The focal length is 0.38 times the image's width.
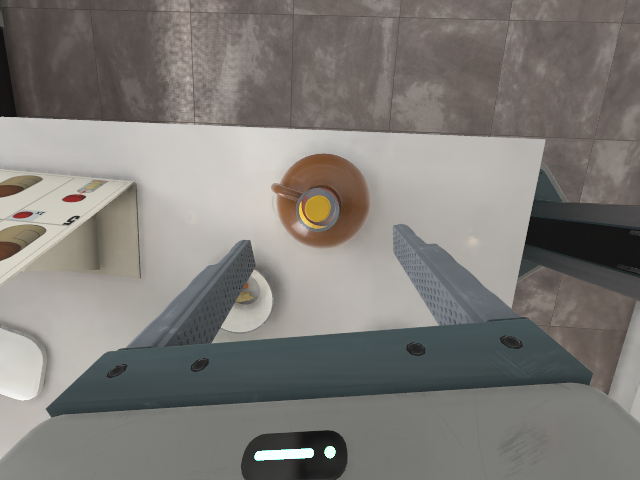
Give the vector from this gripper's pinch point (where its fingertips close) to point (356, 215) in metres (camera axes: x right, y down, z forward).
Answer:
(0.046, -0.037, 0.128)

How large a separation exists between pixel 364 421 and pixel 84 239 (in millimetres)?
626

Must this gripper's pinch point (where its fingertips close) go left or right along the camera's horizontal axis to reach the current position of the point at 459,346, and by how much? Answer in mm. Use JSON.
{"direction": "right", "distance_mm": 34}

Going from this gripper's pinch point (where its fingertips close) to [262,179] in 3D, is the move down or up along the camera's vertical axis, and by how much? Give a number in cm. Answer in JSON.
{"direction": "up", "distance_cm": 11.7}

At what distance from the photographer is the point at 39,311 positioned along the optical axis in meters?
0.55

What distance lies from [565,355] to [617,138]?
1.90 m

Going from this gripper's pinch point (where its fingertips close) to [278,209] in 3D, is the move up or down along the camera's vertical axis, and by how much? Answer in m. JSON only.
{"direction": "up", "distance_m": 0.047}

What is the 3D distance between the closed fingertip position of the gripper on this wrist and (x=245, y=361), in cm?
14.2

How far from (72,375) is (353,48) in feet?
5.09

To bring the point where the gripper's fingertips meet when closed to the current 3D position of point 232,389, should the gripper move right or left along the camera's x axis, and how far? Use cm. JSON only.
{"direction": "left", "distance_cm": 2.3}

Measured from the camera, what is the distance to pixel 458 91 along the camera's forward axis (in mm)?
1244

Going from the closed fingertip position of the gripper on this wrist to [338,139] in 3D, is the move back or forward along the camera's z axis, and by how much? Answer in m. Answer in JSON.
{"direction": "forward", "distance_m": 0.251}

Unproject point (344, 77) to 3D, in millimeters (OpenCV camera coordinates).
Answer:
(119, -789, 1256)

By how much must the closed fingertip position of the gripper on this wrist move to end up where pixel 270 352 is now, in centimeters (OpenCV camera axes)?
(-1.6, 2.7, -13.6)

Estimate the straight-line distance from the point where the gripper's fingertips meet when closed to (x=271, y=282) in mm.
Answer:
332

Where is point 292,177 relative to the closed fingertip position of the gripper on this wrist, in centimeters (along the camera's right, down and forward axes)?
(-3.7, -8.6, 12.7)

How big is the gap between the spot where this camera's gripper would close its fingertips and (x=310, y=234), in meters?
0.13

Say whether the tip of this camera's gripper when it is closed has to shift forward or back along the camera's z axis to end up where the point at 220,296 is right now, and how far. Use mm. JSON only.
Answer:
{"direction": "back", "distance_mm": 64}

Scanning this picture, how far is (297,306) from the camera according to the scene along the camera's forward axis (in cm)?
52.3

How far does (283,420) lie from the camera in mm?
53
